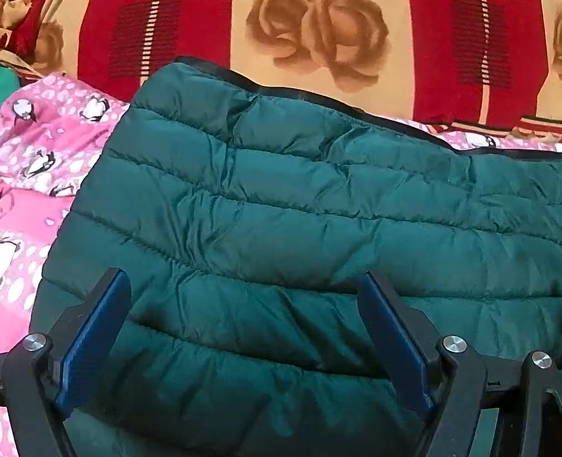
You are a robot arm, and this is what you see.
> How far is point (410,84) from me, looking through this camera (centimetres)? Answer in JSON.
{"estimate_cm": 42.5}
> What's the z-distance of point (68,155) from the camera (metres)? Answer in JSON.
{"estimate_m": 0.344}
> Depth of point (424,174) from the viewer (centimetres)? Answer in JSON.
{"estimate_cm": 19.7}
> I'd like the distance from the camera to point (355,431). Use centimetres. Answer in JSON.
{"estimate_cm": 11.1}
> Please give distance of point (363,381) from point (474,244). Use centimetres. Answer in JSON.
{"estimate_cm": 9.0}
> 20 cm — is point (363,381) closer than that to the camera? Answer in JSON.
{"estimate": true}
